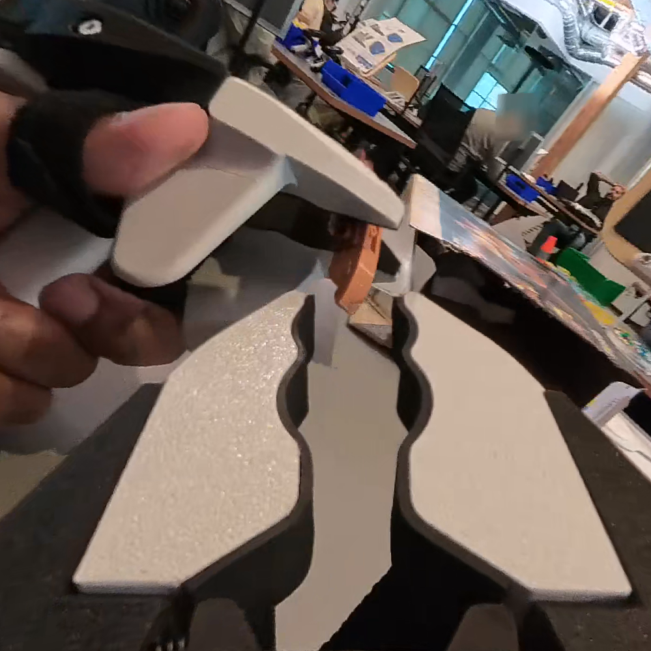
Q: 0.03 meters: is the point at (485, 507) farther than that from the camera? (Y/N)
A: Y
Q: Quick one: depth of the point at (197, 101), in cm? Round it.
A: 14
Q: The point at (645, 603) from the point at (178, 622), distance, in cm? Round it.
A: 6
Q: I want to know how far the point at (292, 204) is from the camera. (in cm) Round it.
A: 17
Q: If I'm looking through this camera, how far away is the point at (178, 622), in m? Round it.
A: 0.06
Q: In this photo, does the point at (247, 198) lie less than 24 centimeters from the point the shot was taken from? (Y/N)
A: Y
